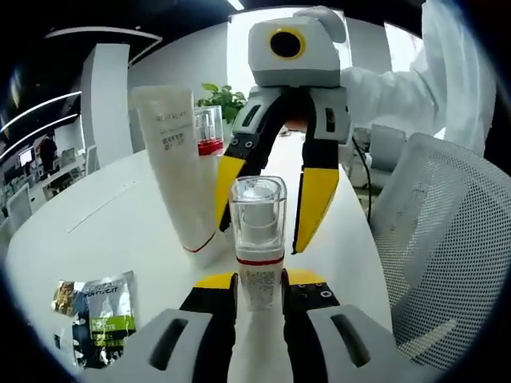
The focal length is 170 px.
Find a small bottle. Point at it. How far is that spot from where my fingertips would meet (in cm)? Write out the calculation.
Where the fingertips would meet: pixel (255, 256), depth: about 12.4 cm
Small bottle: pixel (258, 231), depth: about 7.9 cm
Ahead = object depth - fingertip depth = 7.9 - 12.4 = -4.5 cm
Right of the fingertips: about 0.2 cm
Down from the fingertips: about -3.1 cm
Straight-line distance = sqrt(ahead^2 + right^2 + down^2) = sqrt((-4.5)^2 + 0.2^2 + (-3.1)^2) = 5.5 cm
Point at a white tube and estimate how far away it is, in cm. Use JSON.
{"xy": [180, 175], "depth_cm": 12.4}
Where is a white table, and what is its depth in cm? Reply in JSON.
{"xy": [120, 215], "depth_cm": 26.0}
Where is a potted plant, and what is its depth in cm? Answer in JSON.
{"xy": [219, 97], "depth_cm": 79.9}
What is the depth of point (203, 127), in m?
0.153
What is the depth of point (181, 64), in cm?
199.0
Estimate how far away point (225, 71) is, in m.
1.992
